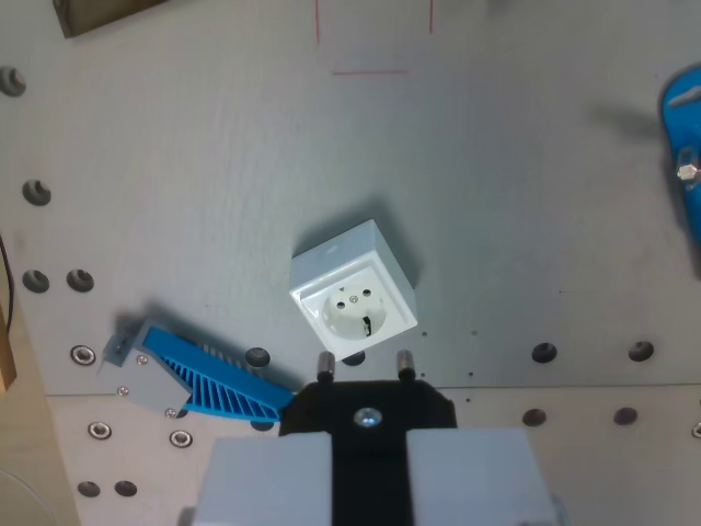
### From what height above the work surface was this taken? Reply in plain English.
It's 39.9 centimetres up.

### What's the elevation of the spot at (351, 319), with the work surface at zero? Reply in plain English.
Its height is 3.6 centimetres.

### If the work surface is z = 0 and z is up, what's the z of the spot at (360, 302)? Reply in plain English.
It's 3.5 centimetres up.

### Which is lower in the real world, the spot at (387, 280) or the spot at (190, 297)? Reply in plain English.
The spot at (190, 297) is lower.

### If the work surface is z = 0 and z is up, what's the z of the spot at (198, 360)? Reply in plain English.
Its height is 2.3 centimetres.

